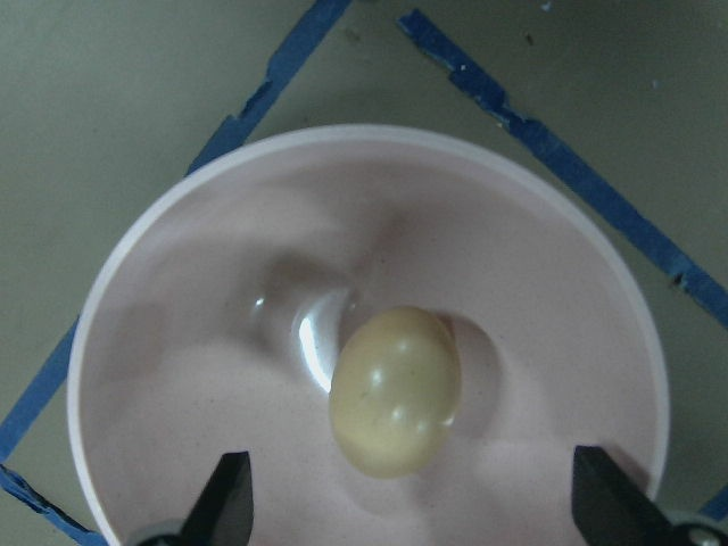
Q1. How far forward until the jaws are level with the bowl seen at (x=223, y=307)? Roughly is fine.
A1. 2 cm.

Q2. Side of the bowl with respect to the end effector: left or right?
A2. Left.

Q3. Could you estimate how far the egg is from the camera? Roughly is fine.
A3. 16 cm.

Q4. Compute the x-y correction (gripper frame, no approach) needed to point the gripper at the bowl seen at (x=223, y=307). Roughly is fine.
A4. 6 cm to the left, 5 cm up.

